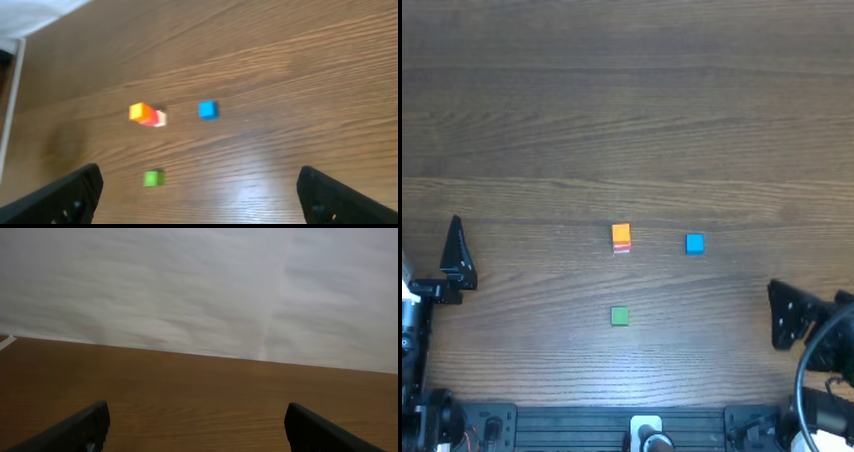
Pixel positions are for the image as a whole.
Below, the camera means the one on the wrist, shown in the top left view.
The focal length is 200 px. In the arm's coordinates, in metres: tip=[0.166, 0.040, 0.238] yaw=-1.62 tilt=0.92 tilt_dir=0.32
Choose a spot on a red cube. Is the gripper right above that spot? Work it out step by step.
Red cube: pixel (150, 119)
Going straight down, the gripper lands at: (269, 184)
Error right in the image ≈ -0.200 m
Error up in the image ≈ 0.113 m
Image right, in the arm's axes = (cos(yaw), sin(yaw)) = (cos(-1.62), sin(-1.62)) = (-0.049, -0.999)
Image up, in the arm's axes = (-sin(yaw), cos(yaw)) = (0.999, -0.049)
Move = error right · image right + error up · image up = -0.200 · (-0.049, -0.999) + 0.113 · (0.999, -0.049) = (0.123, 0.194) m
Goal = tip + move = (0.166, 0.040) + (0.123, 0.194) = (0.289, 0.234) m
Distance to move = √(0.123² + 0.194²) = 0.230 m
Lined up (within 0.02 m)? 0.230 ≥ 0.02, so no
